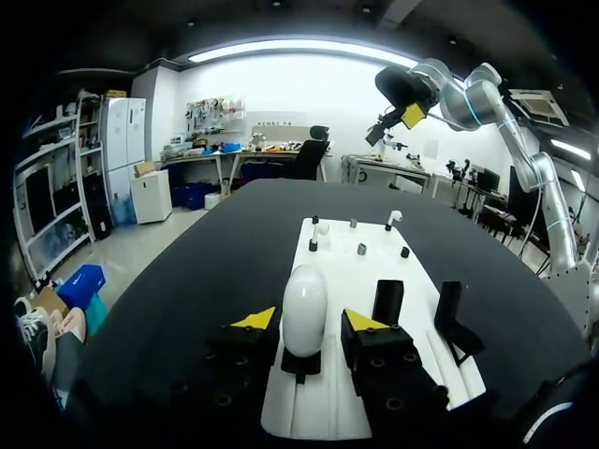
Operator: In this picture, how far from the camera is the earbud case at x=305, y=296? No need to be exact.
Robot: The depth is 9 centimetres.
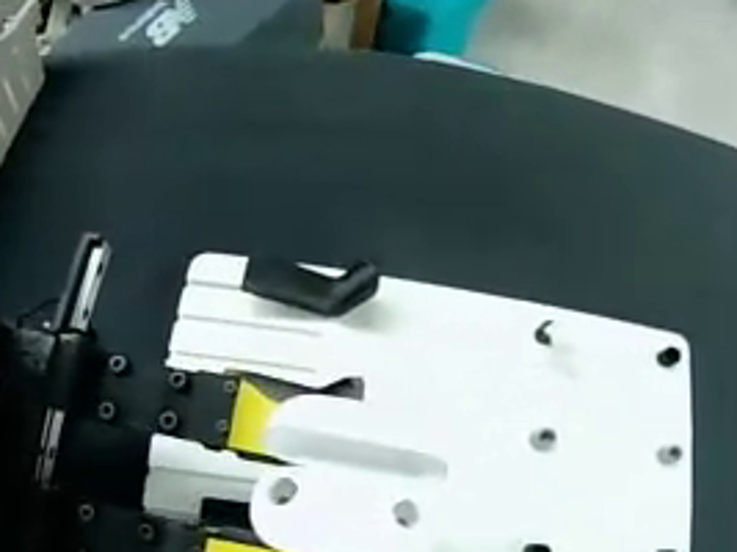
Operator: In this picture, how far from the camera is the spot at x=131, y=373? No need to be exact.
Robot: The depth is 16 centimetres.
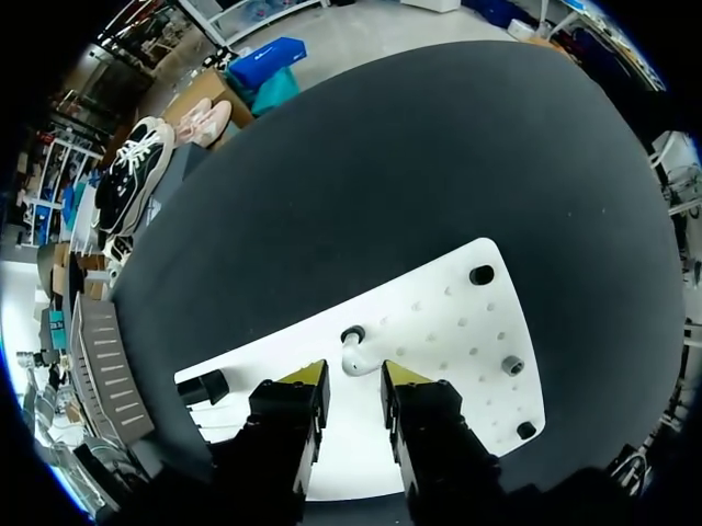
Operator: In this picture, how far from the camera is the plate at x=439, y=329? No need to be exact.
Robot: The depth is 12 centimetres.
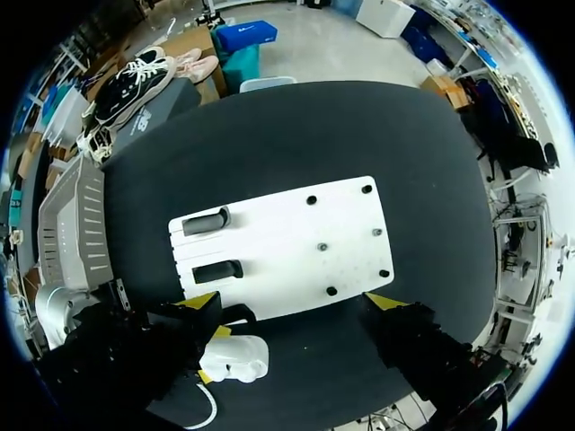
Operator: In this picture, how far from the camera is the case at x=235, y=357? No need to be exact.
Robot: The depth is 9 centimetres.
